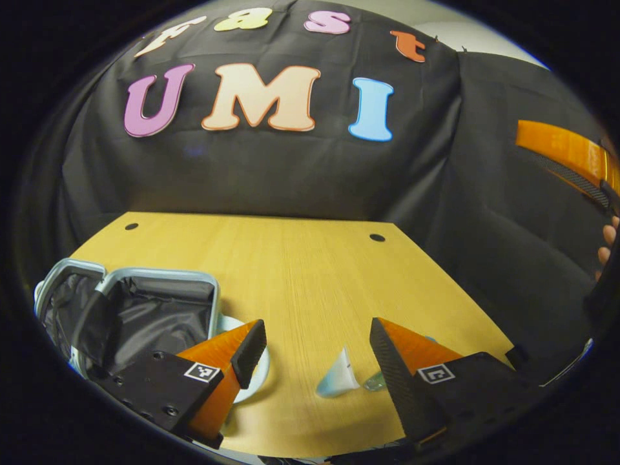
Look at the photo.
Say the depth of point column 282, row 309. Answer: 32.8 centimeters.
Depth of point column 323, row 128 from the viewer? Answer: 57.1 centimeters.
Range to point column 485, row 221? Answer: 58.1 centimeters.
What's nearer the camera in this picture, point column 340, row 296 or point column 175, row 302? Answer: Point column 175, row 302.
Tell me which of point column 327, row 250 and point column 188, row 300 sits nearer to the lens. Answer: Point column 188, row 300.
Calculate the distance from point column 282, row 309 to point column 323, row 128. Answer: 58.0 centimeters.
